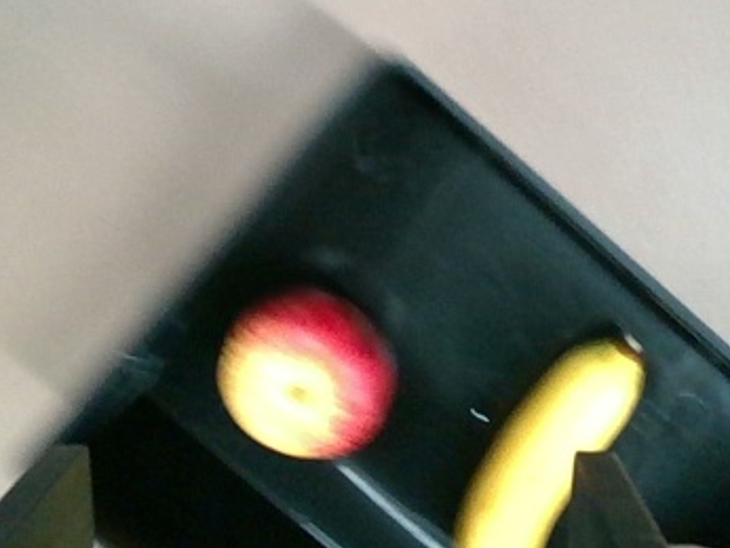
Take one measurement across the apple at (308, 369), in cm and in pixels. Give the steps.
Physical size ≈ 7.5 cm
Edges: (276, 450), (338, 297)
Size in the image = √((338 − 276)² + (450 − 297)²) = 165 px
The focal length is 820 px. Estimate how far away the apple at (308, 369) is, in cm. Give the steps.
Depth = focal length × physical size / size in the image = 820 × 7.5 / 165 = 37.3 cm
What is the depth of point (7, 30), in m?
0.416
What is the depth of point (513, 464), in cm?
38.6
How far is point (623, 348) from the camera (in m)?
0.401
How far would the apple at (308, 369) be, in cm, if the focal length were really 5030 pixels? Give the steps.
Depth = focal length × physical size / size in the image = 5030 × 7.5 / 165 = 228.6 cm
